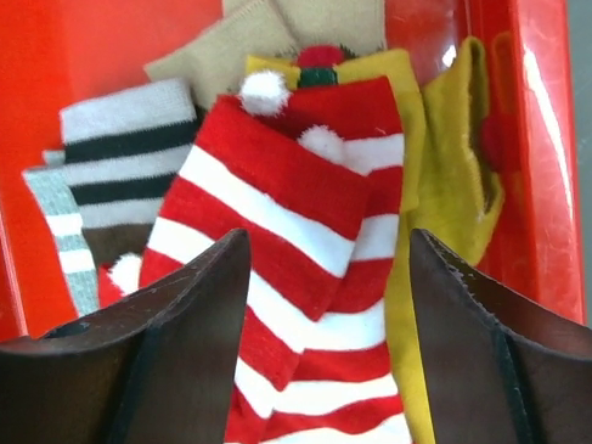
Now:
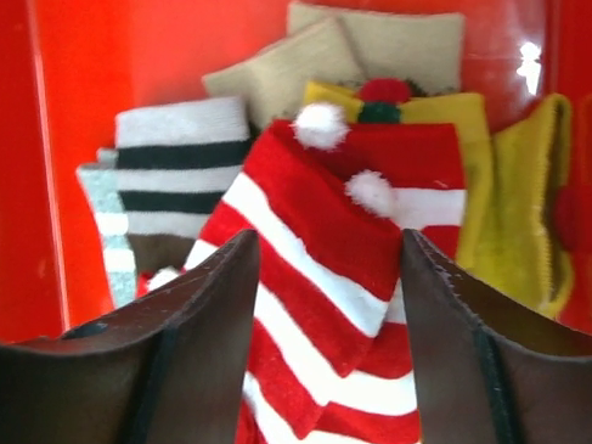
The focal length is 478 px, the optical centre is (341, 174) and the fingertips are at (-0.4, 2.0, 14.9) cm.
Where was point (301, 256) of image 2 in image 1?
[265, 213]
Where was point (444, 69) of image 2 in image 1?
[371, 32]
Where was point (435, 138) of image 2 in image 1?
[372, 90]
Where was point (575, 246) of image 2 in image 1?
[502, 167]
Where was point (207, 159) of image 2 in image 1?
[157, 142]
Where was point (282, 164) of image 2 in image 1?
[238, 128]
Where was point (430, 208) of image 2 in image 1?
[375, 154]
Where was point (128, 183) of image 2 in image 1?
[78, 176]
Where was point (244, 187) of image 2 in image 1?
[200, 159]
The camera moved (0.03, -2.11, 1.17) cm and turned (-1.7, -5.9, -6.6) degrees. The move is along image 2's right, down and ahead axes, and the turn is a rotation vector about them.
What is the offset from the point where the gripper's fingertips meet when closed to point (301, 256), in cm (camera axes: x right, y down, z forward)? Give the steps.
Same point in image 1: (265, 213)
Lens distortion: small
With the camera's turn undone = (265, 213) rotated by (1.7, 5.9, 6.6) degrees = (312, 192)
Parallax in y = 192 - 256 = -64 px
Pixels from centre = 192 - 174 = 18 px
Depth = (focal length * move down - pixels from centre * move ahead) / parallax = (478 * (-2.11) - 18 * 1.17) / (-64) = (-1008.58 - 21.06) / (-64) = -1029.64 / (-64) = 16.1 cm
Right of the camera = (x - centre x) * depth / focal length = (301 - 341) * 16.1 / 478 = -1.3 cm
Down from the camera = (y - centre y) * depth / focal length = (256 - 174) * 16.1 / 478 = 2.8 cm
Offset = (right, down, depth) - fingertips = (-1.3, 2.8, 16.1) - (-0.4, 2.0, 14.9) = (-0.9, 0.8, 1.2) cm
Between the fingers? maybe
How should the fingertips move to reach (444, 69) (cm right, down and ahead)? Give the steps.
Same point in image 1: (371, 32)
Lens distortion: small
With the camera's turn undone = (371, 32) rotated by (1.7, 5.9, 6.6) degrees = (439, 22)
Parallax in y = 22 - 69 = -47 px
Pixels from centre = 22 - 174 = -152 px
Depth = (focal length * move down - pixels from centre * move ahead) / parallax = (478 * (-2.11) - (-152) * 1.17) / (-47) = (-1008.58 - (-177.84)) / (-47) = -830.74 / (-47) = 17.7 cm
Right of the camera = (x - centre x) * depth / focal length = (444 - 341) * 17.7 / 478 = 3.8 cm
Down from the camera = (y - centre y) * depth / focal length = (69 - 174) * 17.7 / 478 = -3.9 cm
Offset = (right, down, depth) - fingertips = (3.8, -3.9, 17.7) - (-0.4, 2.0, 14.9) = (4.2, -5.9, 2.8) cm
Between the fingers? no
